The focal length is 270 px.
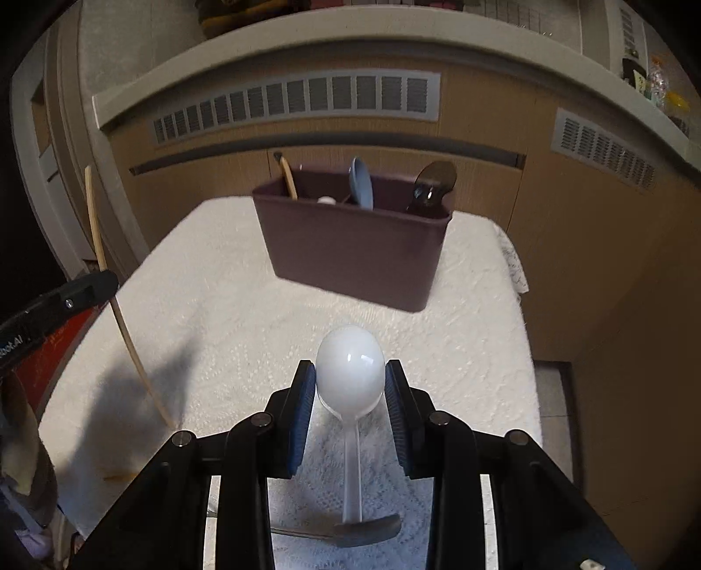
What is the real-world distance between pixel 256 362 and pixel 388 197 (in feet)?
0.682

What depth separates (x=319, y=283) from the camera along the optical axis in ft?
0.935

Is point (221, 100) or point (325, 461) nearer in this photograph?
point (325, 461)

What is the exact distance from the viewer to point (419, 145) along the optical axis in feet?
1.217

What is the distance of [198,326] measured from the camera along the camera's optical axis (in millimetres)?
258

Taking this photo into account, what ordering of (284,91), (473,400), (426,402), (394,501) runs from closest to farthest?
(426,402), (394,501), (473,400), (284,91)

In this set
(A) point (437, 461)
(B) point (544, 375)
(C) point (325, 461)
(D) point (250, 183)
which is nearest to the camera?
(A) point (437, 461)

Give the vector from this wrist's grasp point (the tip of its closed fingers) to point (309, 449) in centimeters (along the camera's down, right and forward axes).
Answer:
(7.5, -3.0, 4.6)

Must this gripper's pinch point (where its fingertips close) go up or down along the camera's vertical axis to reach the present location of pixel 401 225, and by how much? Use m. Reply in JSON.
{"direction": "up", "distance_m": 0.092}

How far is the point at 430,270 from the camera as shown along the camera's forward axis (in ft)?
0.743

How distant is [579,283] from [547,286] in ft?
0.293

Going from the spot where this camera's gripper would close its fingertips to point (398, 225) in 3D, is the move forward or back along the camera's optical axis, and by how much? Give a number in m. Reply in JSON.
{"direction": "forward", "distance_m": 0.071}

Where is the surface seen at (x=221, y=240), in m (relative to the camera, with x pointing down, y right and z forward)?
(-0.086, -0.193, 0.373)

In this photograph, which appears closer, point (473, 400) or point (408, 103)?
point (473, 400)

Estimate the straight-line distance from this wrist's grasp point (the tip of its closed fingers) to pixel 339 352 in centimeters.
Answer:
1.5

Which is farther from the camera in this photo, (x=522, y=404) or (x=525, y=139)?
(x=525, y=139)

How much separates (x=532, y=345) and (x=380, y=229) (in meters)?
0.663

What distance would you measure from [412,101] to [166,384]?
0.474 meters

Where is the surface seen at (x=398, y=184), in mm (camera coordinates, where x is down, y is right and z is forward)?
(-114, 50, 253)

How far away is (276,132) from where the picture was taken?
38.9cm

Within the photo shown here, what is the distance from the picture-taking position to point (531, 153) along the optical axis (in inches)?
12.26

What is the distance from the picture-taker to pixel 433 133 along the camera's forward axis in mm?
344

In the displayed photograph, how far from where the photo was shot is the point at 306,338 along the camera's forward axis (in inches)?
9.71

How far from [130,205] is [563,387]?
1.490m

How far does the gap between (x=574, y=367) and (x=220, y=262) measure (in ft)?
3.194

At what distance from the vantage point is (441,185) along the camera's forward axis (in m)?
0.222

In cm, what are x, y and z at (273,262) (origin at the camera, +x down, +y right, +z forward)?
(-3.9, -8.6, 29.5)
